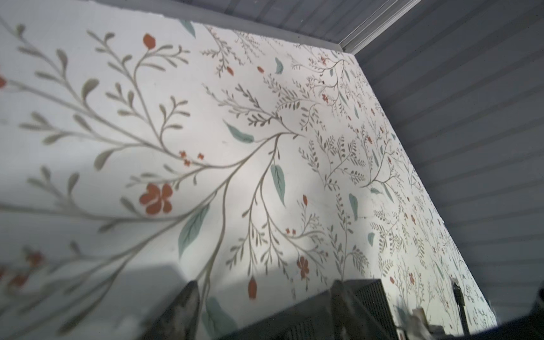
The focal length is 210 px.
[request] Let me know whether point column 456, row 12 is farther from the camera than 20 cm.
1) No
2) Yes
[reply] 2
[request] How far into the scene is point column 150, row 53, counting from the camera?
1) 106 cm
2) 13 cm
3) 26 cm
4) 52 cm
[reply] 2
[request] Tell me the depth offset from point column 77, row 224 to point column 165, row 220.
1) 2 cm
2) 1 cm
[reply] 1
